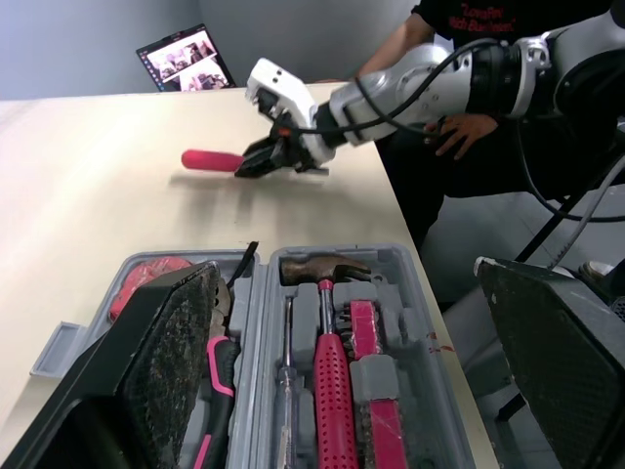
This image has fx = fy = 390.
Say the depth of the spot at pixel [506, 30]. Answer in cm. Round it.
Around 78 centimetres
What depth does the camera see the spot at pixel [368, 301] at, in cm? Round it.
Around 29 centimetres
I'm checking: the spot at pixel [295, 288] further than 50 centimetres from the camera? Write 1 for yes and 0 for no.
0
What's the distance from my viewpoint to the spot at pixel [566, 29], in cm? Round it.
Around 28 centimetres
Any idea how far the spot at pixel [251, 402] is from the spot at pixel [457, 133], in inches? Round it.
Around 29 inches
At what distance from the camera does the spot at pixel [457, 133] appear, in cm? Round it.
Around 81 centimetres
